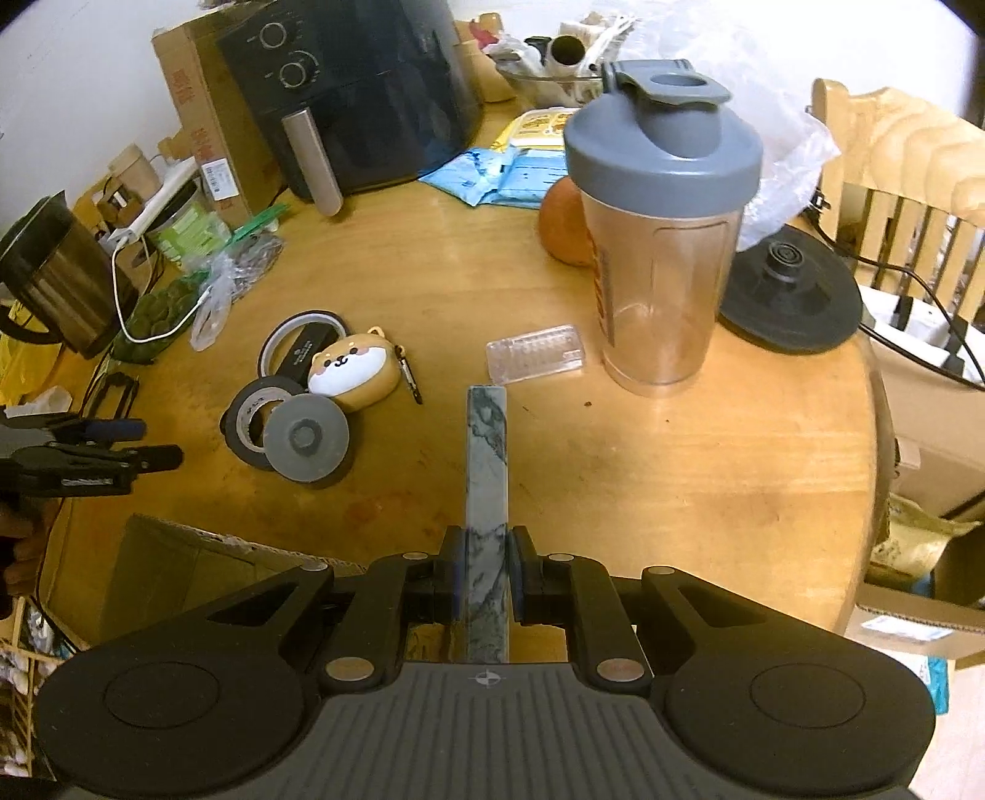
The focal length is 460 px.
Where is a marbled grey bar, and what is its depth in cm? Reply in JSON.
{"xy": [487, 579], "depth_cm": 11.6}
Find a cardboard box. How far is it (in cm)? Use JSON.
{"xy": [241, 170], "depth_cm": 47.1}
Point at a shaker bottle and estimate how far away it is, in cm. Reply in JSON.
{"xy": [665, 165], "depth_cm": 14.3}
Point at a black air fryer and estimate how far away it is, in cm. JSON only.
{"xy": [361, 95], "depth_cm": 38.8}
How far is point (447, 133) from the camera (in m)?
0.462
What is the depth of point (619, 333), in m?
0.256
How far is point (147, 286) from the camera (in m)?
0.582
